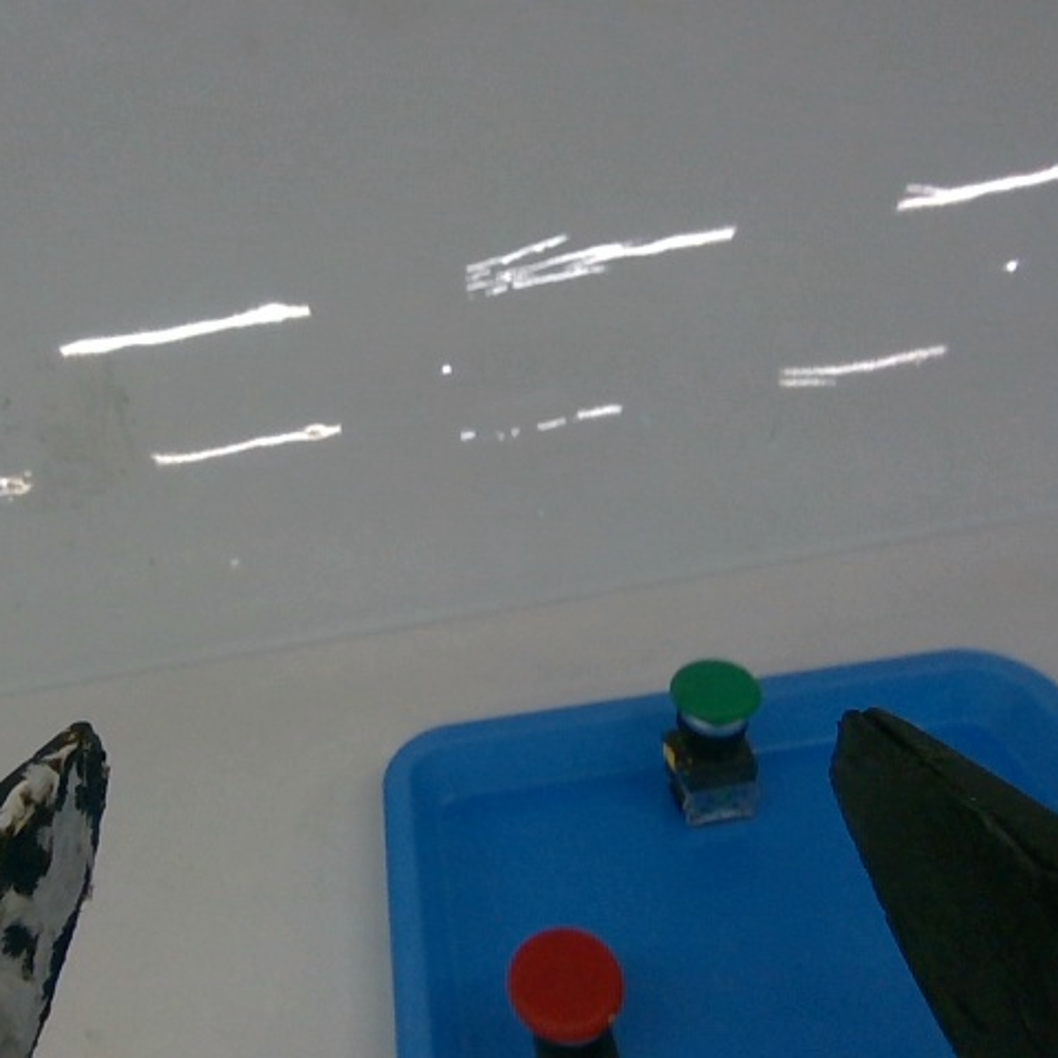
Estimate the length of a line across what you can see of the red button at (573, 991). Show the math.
Real size ≈ 3.8 cm
Edges: (508, 991), (624, 991)
Apparent size = 624 − 508 = 116 px
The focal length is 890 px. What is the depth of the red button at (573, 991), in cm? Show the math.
Distance = focal length × real size ÷ apparent size = 890 × 3.8 ÷ 116 = 29.2 cm
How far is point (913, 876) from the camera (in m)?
0.088
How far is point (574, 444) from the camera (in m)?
0.582
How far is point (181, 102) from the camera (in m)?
0.524
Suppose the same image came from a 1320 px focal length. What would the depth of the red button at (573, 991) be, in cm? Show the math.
Distance = focal length × real size ÷ apparent size = 1320 × 3.8 ÷ 116 = 43.2 cm
